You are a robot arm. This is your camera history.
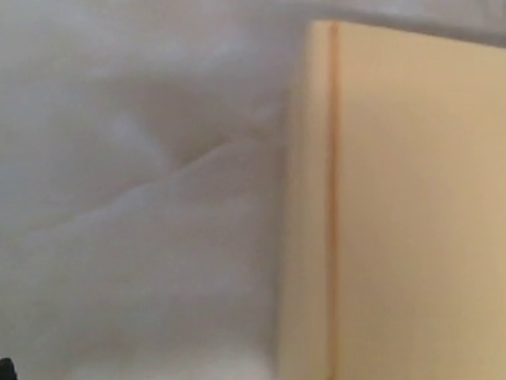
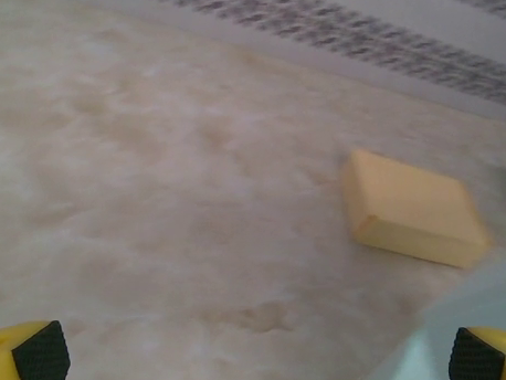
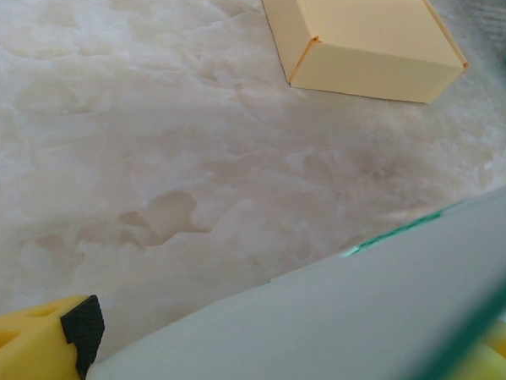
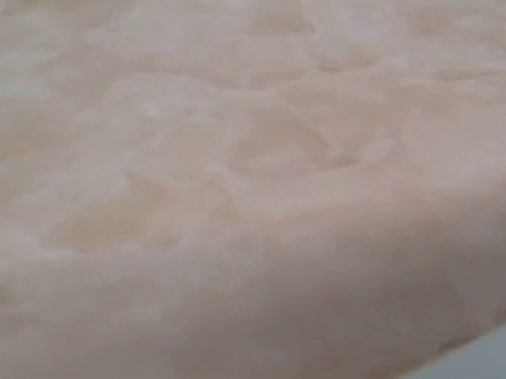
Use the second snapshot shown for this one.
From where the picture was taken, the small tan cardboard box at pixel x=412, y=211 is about 457mm away.
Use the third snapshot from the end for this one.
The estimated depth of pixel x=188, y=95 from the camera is 517mm.
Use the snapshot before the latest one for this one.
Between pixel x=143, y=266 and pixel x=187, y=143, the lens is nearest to pixel x=143, y=266.
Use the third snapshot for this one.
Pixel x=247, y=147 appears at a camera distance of 210mm.
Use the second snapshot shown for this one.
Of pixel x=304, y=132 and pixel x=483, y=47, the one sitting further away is pixel x=483, y=47.
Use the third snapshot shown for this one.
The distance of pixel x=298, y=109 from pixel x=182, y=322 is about 166mm.
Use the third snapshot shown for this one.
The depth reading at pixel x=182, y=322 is 148mm.
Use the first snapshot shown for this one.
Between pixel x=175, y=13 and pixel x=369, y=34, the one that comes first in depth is pixel x=369, y=34.
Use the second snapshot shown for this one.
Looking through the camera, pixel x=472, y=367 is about 86mm away.
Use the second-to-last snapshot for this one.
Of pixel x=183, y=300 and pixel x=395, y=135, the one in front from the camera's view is pixel x=183, y=300.
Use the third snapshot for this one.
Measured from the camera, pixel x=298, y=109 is 244mm away.
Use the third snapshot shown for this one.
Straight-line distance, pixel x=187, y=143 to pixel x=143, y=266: 76mm.
